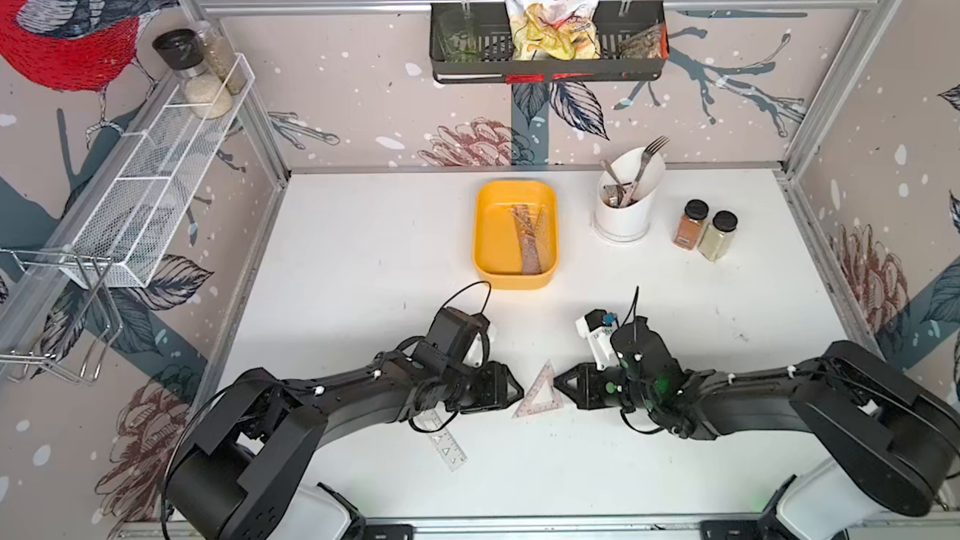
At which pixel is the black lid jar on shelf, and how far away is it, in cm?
(183, 49), 78.8 cm
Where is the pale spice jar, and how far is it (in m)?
(714, 244), 1.036 m
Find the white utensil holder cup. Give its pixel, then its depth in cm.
(627, 189), 107.0 cm
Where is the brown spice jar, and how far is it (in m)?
(692, 222), 1.033 m
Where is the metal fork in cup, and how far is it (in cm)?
(650, 149), 101.9 cm
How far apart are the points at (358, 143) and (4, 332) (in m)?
0.739
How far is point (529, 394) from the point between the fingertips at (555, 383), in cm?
4.9
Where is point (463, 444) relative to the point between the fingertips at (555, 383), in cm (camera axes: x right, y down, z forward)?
-14.9, 8.1, -4.4
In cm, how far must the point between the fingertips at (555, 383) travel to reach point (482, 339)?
21.6
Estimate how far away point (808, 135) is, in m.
1.190
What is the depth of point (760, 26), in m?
1.051
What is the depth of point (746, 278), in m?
1.044
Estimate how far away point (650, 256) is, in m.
1.065
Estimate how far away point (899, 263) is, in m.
0.943
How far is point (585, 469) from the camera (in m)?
0.824
